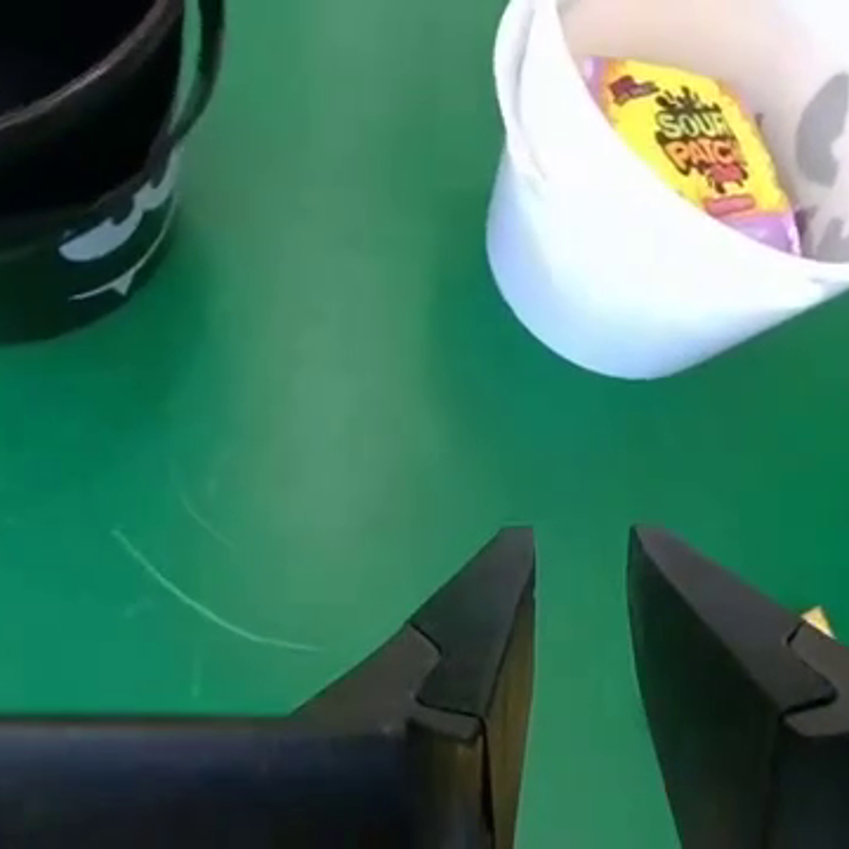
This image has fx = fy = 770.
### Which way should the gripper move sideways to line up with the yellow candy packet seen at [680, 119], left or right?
right

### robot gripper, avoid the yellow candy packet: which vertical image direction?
down

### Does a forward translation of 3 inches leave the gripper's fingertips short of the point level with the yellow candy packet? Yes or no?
yes

